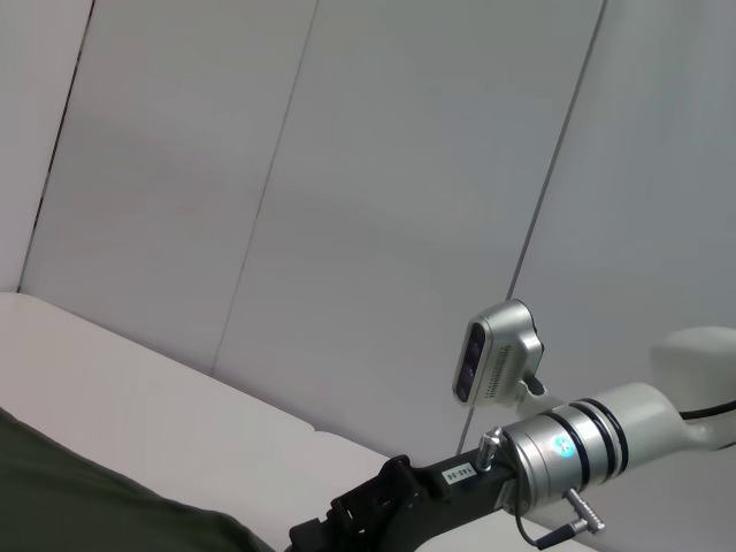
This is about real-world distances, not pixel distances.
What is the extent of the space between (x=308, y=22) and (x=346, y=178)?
215 mm

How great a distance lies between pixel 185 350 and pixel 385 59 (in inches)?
19.55

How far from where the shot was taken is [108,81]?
3.443ft

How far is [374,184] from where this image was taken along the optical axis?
91.2 centimetres

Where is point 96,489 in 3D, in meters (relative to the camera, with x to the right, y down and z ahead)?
(-0.216, 0.172, 0.579)

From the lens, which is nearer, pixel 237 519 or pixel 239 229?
pixel 237 519

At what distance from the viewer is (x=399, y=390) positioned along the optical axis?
0.906 meters

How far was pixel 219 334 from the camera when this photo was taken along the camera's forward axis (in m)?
1.005

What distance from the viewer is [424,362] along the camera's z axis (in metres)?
0.894

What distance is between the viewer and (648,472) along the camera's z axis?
2.601ft

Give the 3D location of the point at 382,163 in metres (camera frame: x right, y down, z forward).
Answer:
(0.028, -0.151, 0.907)

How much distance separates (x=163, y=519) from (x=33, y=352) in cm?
41.0

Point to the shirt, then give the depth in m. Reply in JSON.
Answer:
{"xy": [69, 495], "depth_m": 0.560}

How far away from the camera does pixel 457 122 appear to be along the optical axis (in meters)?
0.870

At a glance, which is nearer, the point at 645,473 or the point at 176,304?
the point at 645,473

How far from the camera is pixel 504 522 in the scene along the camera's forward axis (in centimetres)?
79.9

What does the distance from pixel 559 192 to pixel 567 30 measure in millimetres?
187

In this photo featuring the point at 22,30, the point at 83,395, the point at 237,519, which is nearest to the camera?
the point at 237,519
